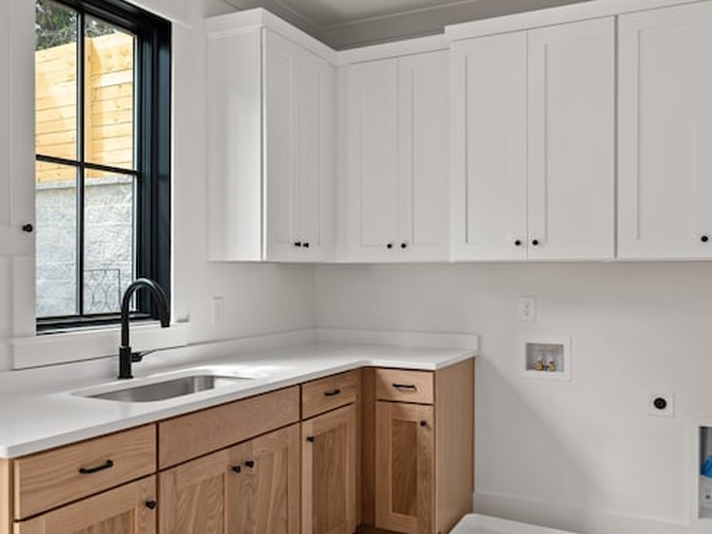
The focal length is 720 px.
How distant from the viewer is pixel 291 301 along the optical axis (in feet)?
12.4

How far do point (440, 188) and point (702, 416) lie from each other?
58.9 inches

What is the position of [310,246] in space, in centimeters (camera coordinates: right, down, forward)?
(-21, -9, 336)

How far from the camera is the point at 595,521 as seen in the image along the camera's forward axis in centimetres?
329

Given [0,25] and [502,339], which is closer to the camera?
[0,25]

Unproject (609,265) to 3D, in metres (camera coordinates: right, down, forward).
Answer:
(1.14, -0.01, 3.26)

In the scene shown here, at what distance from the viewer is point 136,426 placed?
195 cm

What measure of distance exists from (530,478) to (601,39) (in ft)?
6.54

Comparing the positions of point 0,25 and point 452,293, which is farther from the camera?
point 452,293

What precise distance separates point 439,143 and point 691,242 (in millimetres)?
1163

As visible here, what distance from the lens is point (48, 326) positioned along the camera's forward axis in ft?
8.25

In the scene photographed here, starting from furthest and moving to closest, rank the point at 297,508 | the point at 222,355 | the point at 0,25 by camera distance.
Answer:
1. the point at 222,355
2. the point at 297,508
3. the point at 0,25

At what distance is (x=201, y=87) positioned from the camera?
3.12m

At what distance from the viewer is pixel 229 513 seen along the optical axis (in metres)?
2.31

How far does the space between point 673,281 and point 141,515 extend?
2.37 meters

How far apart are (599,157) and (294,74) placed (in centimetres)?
136

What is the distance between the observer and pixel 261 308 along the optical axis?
352 cm

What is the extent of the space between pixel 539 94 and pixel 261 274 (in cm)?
152

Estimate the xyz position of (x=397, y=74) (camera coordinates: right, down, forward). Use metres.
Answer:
(0.20, -0.92, 3.45)

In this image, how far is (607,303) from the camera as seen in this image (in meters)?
3.27

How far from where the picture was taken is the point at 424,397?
3.07 metres

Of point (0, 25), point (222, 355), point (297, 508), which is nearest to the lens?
point (0, 25)
